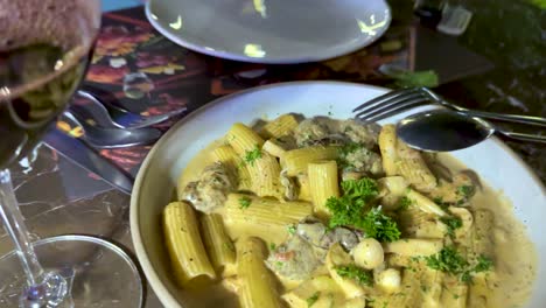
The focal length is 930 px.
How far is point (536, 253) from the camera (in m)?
0.541
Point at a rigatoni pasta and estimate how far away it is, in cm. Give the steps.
Location: (263, 214)
Edges: (224, 214), (309, 215)
Apparent size = √((309 - 224)² + (215 - 214)²) = 85 px
Real size ≈ 5.1 cm
Depth = focal length × real size / apparent size = 930 × 5.1 / 85 = 55.8 cm
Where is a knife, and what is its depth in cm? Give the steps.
Location: (89, 160)
Edges: (47, 133), (132, 187)
Apparent size = √((132 - 47)² + (187 - 133)²) = 101 px
Real size ≈ 6.6 cm
Depth = focal length × real size / apparent size = 930 × 6.6 / 101 = 60.8 cm
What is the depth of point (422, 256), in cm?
53.2
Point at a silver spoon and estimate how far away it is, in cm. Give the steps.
Location: (112, 134)
Edges: (63, 119), (156, 139)
Apparent size = √((156 - 63)² + (139 - 119)²) = 95 px
Real size ≈ 6.3 cm
Depth = focal length × real size / apparent size = 930 × 6.3 / 95 = 61.7 cm
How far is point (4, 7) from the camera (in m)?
0.453
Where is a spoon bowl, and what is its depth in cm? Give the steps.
Location: (442, 131)
Edges: (397, 131), (494, 131)
Apparent size = 494 - 397 = 97 px
Real size ≈ 6.2 cm
Depth = focal length × real size / apparent size = 930 × 6.2 / 97 = 59.4 cm
